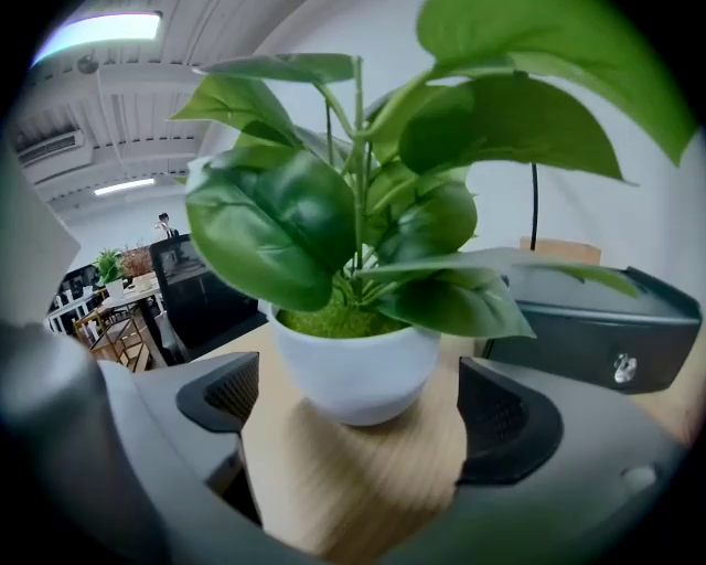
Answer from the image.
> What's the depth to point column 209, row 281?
676 mm
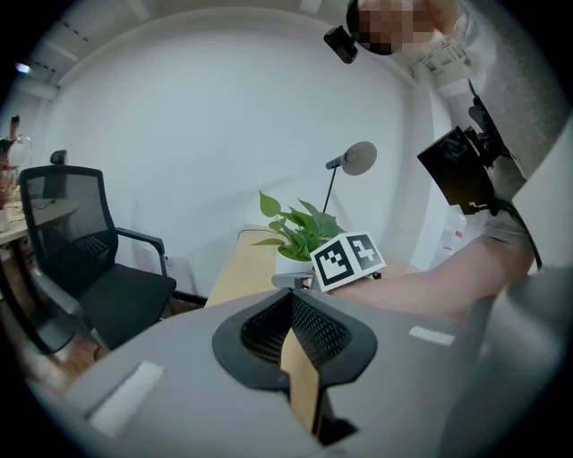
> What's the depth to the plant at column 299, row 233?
270 mm
